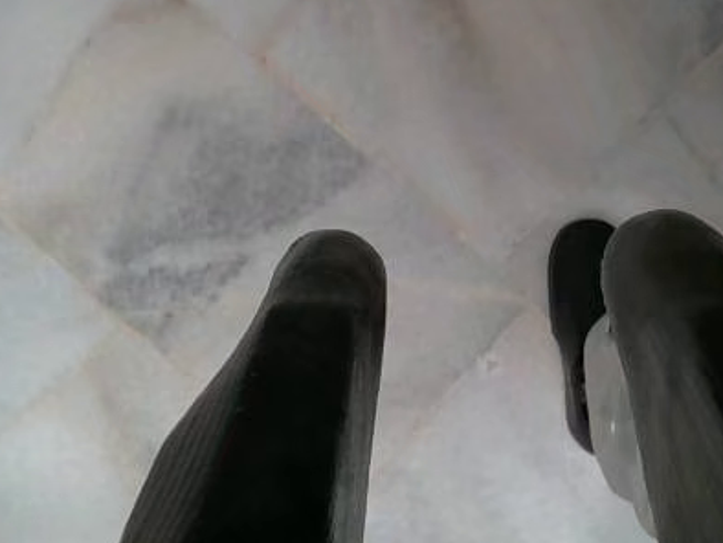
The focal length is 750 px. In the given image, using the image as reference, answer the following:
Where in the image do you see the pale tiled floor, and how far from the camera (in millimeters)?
[222,65], 652 millimeters

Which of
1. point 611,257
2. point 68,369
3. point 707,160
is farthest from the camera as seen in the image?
point 68,369

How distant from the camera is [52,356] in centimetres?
71.0

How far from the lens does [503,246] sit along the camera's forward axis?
0.627m

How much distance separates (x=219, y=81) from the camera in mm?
654

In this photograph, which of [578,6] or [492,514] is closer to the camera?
[578,6]

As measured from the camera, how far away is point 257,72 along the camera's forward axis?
64.8cm

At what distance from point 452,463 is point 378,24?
382 millimetres

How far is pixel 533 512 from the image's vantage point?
25.47 inches

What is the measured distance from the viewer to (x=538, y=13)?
603 millimetres

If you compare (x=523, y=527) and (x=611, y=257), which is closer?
(x=611, y=257)

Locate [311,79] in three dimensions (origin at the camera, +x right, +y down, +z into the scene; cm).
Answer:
(-4.2, -16.4, 64.1)

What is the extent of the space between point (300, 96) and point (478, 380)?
28.8 centimetres

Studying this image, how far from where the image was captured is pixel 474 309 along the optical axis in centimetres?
63.7

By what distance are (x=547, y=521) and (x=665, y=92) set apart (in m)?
0.381

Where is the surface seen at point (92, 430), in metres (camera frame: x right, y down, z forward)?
(-0.238, 0.141, 0.711)

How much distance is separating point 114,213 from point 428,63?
305 millimetres

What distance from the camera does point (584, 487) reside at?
63.7cm
